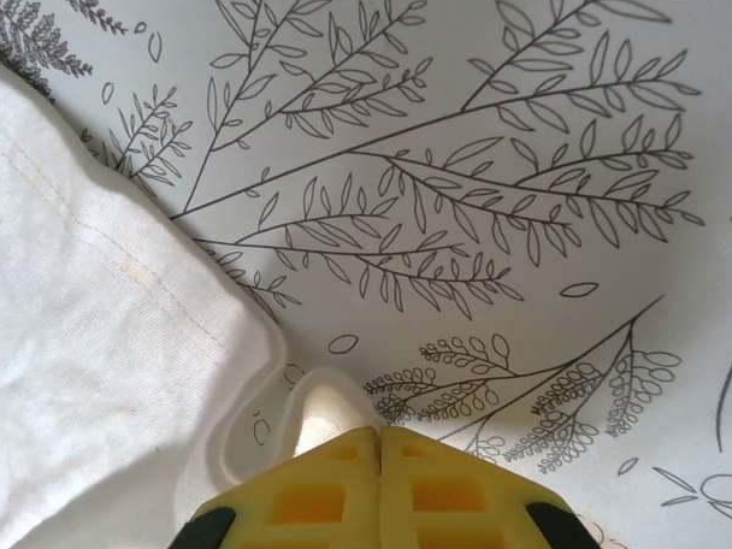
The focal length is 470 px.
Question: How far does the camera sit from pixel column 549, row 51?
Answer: roughly 64 millimeters

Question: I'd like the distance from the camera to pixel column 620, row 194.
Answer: roughly 68 millimeters

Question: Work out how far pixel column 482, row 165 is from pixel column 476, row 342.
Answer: roughly 32 millimeters

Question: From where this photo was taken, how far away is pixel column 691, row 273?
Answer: roughly 68 millimeters

